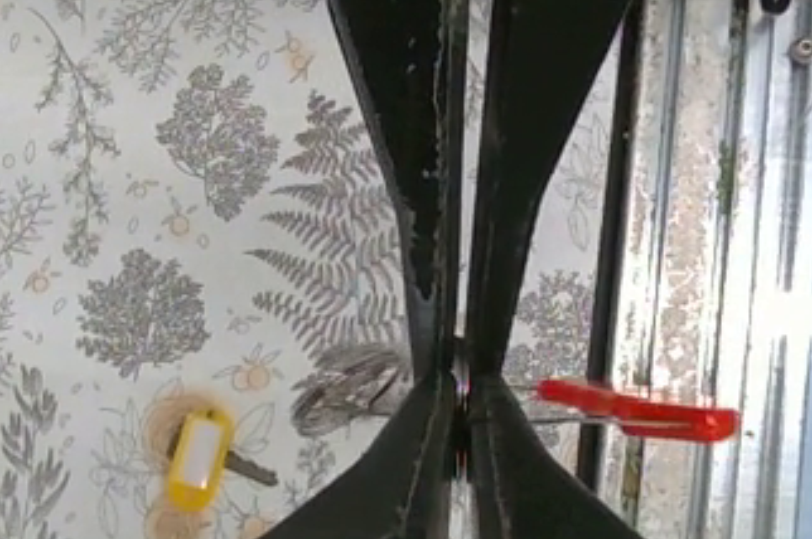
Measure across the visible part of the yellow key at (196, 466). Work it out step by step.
Physical span: about 4.9 cm
Edges: (186, 511), (210, 408)
Span in pixels = sqrt((210 - 186)^2 + (511 - 408)^2) = 106 px
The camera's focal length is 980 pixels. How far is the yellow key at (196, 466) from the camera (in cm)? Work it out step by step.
Depth = focal length * physical span / span in pixels = 980 * 4.9 / 106 = 45.3 cm
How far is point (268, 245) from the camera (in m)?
0.46
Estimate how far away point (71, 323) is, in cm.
46.0
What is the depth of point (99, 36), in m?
0.47
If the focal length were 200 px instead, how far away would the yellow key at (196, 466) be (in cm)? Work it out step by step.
Depth = focal length * physical span / span in pixels = 200 * 4.9 / 106 = 9.2 cm
